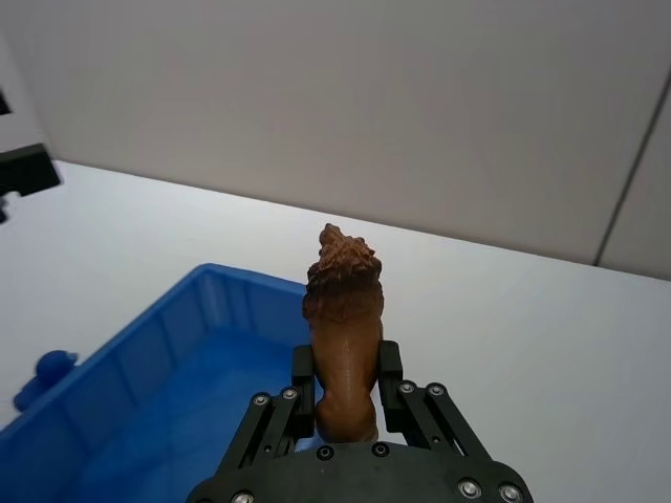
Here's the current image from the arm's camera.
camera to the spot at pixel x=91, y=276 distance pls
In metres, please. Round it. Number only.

0.49

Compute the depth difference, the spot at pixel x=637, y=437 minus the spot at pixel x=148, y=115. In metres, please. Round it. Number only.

-0.34

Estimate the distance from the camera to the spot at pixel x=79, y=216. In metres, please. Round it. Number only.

0.60

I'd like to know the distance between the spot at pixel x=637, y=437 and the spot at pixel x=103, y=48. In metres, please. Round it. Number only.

0.80

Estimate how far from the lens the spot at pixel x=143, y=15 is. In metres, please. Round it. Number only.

0.57

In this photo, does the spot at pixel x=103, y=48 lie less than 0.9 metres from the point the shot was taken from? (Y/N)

Y

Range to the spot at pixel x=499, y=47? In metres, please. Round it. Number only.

0.42

